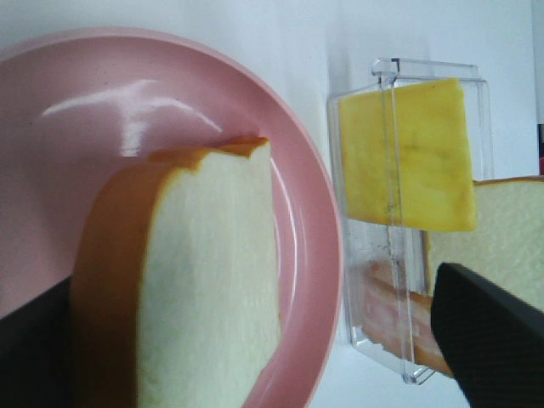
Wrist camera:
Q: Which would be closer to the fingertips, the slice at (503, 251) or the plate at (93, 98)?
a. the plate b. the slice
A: a. the plate
